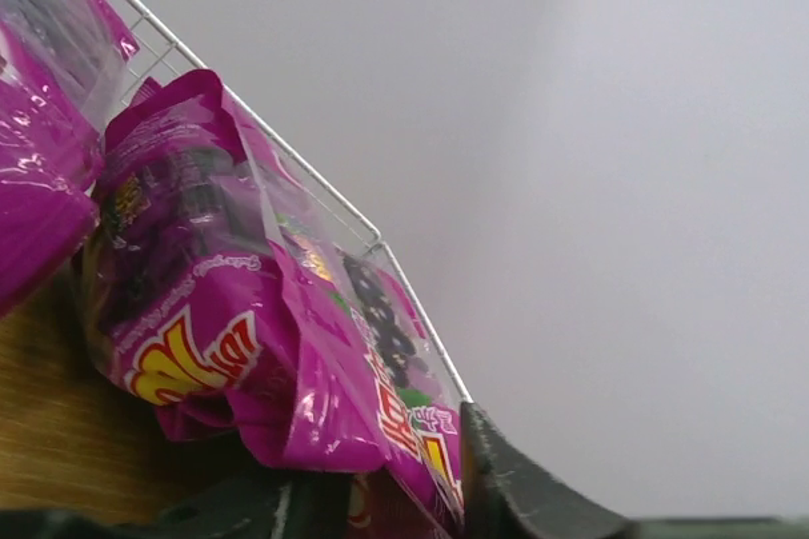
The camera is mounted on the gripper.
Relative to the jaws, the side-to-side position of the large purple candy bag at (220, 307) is 34 millimetres to the left.
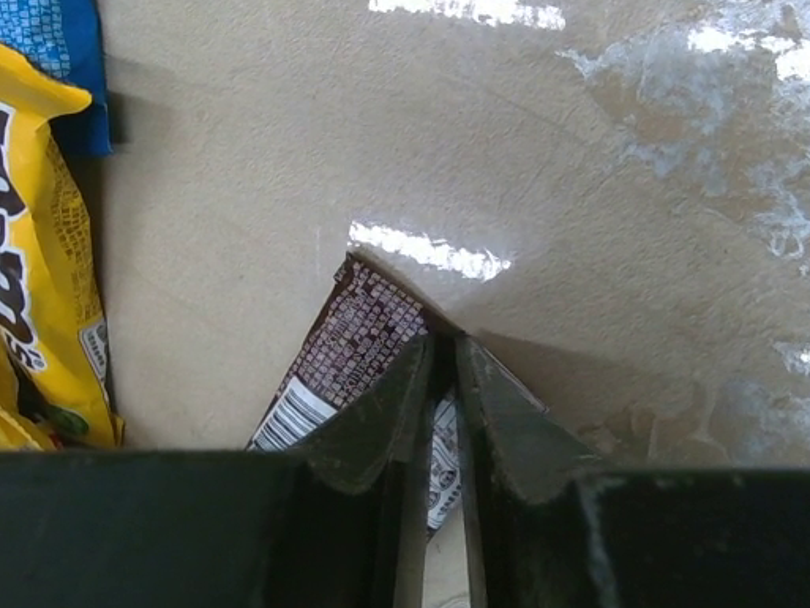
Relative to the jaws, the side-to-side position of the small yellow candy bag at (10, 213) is 113 millimetres to the left.
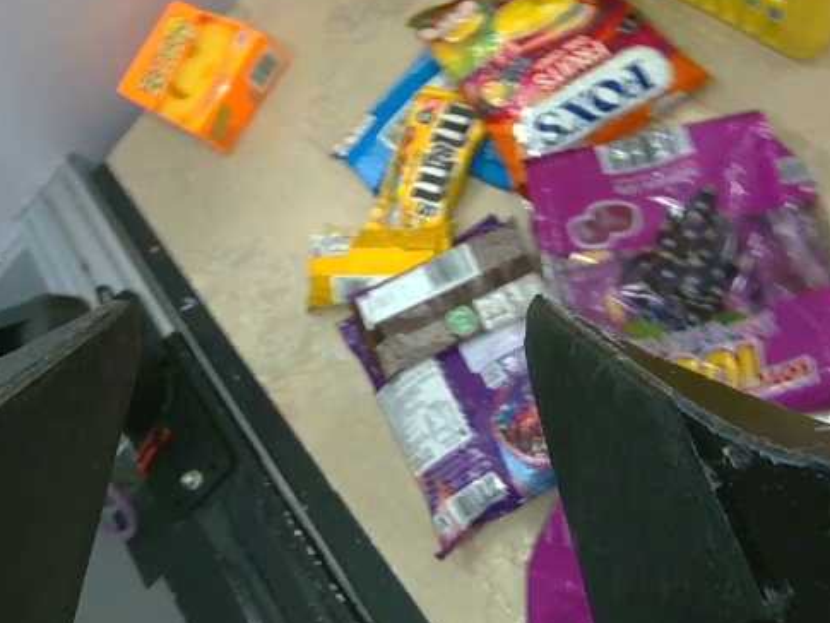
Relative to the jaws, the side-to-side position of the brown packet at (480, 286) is 87 millimetres to the right.
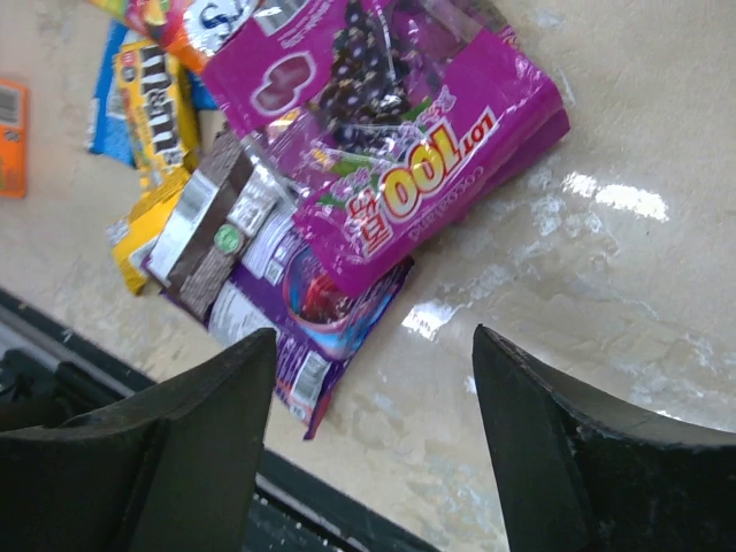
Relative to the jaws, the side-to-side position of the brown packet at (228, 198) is 89 millimetres to the left.
